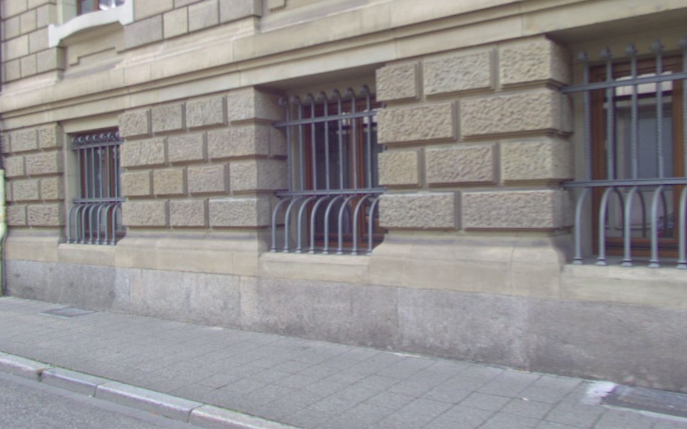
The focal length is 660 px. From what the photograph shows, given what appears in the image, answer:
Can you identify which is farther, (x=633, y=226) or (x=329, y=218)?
(x=329, y=218)

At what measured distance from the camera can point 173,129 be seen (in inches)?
315

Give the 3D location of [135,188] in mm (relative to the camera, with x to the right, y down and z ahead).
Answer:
(-2725, -326, 8440)

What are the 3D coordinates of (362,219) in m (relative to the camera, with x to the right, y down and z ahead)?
(0.21, 0.05, 7.31)

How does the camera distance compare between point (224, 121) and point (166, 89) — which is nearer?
point (224, 121)

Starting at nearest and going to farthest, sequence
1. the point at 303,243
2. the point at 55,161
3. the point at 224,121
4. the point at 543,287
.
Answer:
the point at 543,287 < the point at 303,243 < the point at 224,121 < the point at 55,161

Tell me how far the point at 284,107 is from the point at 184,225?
6.18ft

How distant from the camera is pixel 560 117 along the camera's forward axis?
17.6ft

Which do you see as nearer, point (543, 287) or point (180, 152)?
point (543, 287)

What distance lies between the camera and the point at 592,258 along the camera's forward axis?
5.39 meters

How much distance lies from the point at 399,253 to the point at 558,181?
152cm

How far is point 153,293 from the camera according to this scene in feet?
26.9

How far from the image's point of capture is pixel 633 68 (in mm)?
5723

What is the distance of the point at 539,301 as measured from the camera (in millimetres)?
5344

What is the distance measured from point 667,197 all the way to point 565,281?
0.96 m

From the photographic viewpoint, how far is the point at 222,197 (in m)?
7.60

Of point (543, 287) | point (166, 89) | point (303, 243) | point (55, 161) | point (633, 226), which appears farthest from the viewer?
point (55, 161)

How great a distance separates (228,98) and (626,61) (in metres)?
4.13

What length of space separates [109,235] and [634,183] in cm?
665

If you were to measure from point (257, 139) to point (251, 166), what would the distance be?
0.97ft

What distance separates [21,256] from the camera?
1010 centimetres

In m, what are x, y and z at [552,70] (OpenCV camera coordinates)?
(1.66, -1.12, 5.32)

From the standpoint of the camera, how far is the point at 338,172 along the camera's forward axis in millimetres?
8369
